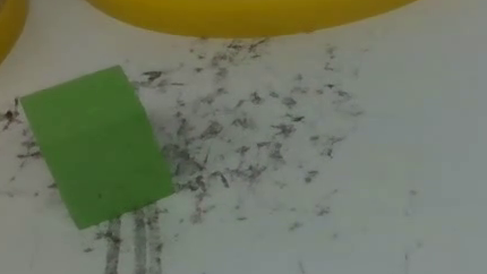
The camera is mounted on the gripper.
(1) Can the hand, opened 2 centimetres, get around the cube? Return a boolean.
Solution: false
